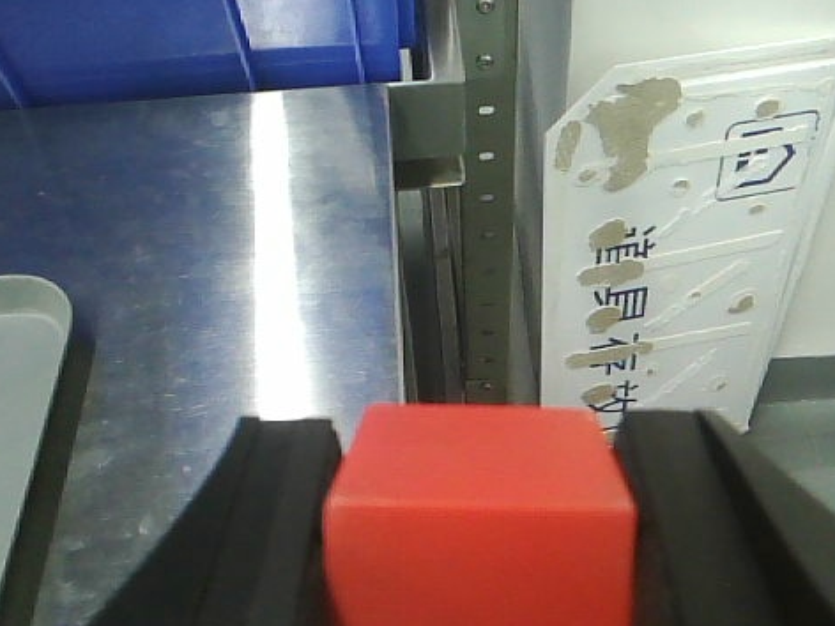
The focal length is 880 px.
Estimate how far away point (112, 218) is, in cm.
43.7
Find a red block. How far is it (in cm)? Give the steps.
Position in the image: (482, 522)
Edges: (326, 547), (632, 547)
Span in pixels = 632 - 326 = 306 px
Physical span: about 3.2 cm
Distance from the camera = focal length * physical span / span in pixels = 880 * 3.2 / 306 = 9.2 cm
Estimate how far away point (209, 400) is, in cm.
36.1
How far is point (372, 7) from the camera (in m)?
0.49
